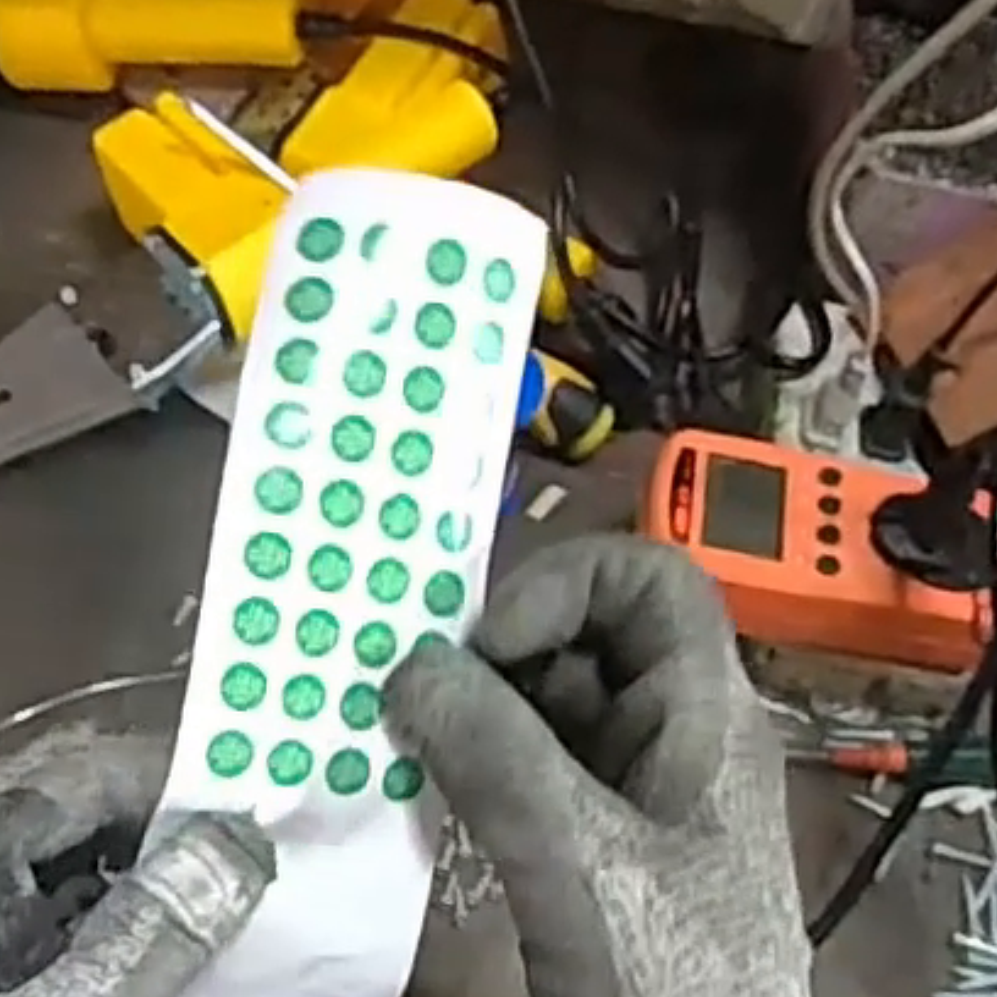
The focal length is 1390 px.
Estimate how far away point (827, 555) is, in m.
0.477
